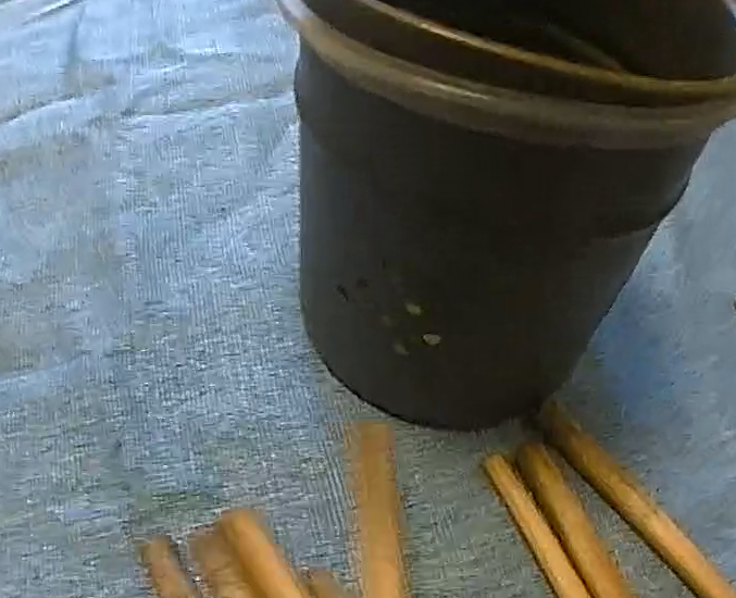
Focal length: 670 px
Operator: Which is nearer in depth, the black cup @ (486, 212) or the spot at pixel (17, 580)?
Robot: The black cup @ (486, 212)
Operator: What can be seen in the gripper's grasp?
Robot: Can't tell; no gripper is clearly visible
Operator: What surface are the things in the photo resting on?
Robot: A wrinkled blue cloth
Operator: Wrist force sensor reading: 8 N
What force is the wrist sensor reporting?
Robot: The wrist sensor is reporting a force of 8 N.
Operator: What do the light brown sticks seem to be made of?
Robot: The sticks seem to be made of wood.
